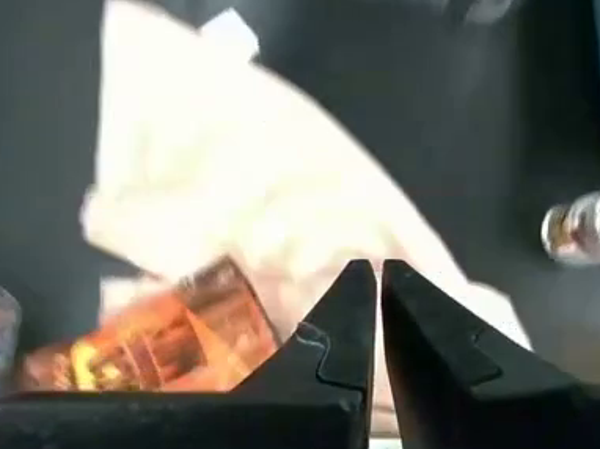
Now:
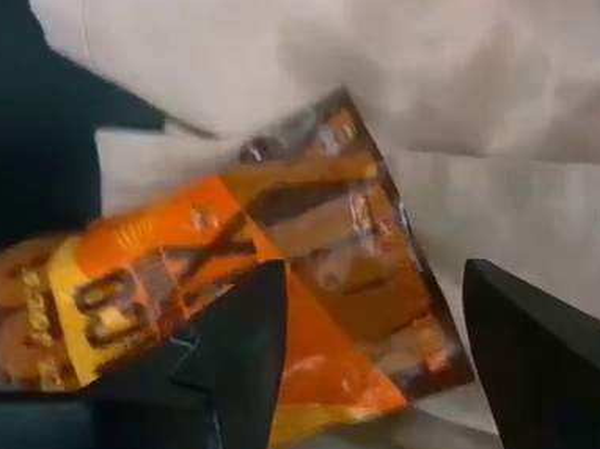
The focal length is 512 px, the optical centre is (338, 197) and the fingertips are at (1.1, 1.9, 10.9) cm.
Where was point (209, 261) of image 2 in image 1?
[165, 335]
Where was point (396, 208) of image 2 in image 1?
[259, 306]
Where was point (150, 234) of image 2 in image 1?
[133, 325]
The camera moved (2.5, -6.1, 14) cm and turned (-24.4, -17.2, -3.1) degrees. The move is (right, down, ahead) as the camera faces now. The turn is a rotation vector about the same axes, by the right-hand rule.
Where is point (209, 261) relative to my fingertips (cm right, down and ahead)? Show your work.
In image 1: (165, 335)
Lens distortion: small
With the camera's turn undone = (165, 335) rotated by (24.4, 17.2, 3.1) degrees = (328, 105)
Disparity in y = 105 - 261 = -156 px
Pixels from centre = 105 - 197 = -92 px
Depth = (focal length * move down - pixels from centre * move ahead) / disparity = (512 * (-6.1) - (-92) * 14) / (-156) = (-3123.2 - (-1288)) / (-156) = -1835.2 / (-156) = 11.8 cm
Right of the camera = (x - centre x) * depth / focal length = (209 - 338) * 11.8 / 512 = -3.0 cm
Down from the camera = (y - centre y) * depth / focal length = (261 - 197) * 11.8 / 512 = 1.5 cm
Offset = (right, down, depth) - fingertips = (-3.0, 1.5, 11.8) - (1.1, 1.9, 10.9) = (-4.1, -0.4, 0.9) cm
Would the fingertips close on that exact spot? maybe
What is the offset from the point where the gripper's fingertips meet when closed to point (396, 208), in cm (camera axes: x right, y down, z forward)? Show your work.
In image 1: (259, 306)
Lens distortion: small
With the camera's turn undone = (259, 306) rotated by (24.4, 17.2, 3.1) degrees = (416, 83)
Disparity in y = 83 - 208 = -125 px
Pixels from centre = 83 - 197 = -114 px
Depth = (focal length * move down - pixels from centre * move ahead) / disparity = (512 * (-6.1) - (-114) * 14) / (-125) = (-3123.2 - (-1596)) / (-125) = -1527.2 / (-125) = 12.2 cm
Right of the camera = (x - centre x) * depth / focal length = (396 - 338) * 12.2 / 512 = 1.4 cm
Down from the camera = (y - centre y) * depth / focal length = (208 - 197) * 12.2 / 512 = 0.3 cm
Offset = (right, down, depth) - fingertips = (1.4, 0.3, 12.2) - (1.1, 1.9, 10.9) = (0.3, -1.6, 1.3) cm
Would the fingertips close on that exact spot? no
